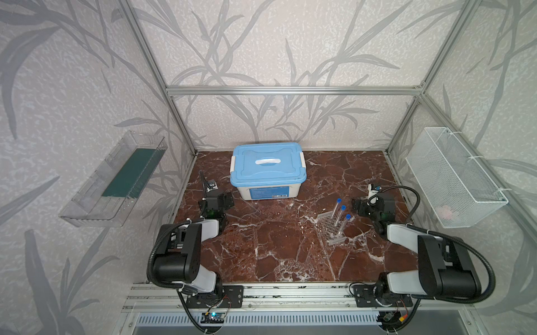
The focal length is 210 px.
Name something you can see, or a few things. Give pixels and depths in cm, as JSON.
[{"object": "clear acrylic test tube rack", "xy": [335, 234], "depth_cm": 90.0}, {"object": "pink item in basket", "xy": [445, 211], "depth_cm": 74.0}, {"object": "white wire mesh basket", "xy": [458, 182], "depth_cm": 64.7}]
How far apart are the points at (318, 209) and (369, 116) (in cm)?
57.9
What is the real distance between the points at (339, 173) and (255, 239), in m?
0.561
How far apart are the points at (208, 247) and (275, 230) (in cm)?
29.3
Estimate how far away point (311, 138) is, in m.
1.220
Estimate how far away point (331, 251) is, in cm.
86.4
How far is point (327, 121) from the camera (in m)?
1.139
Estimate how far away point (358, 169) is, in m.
1.151
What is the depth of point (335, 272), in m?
0.811
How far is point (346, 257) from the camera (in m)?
0.845
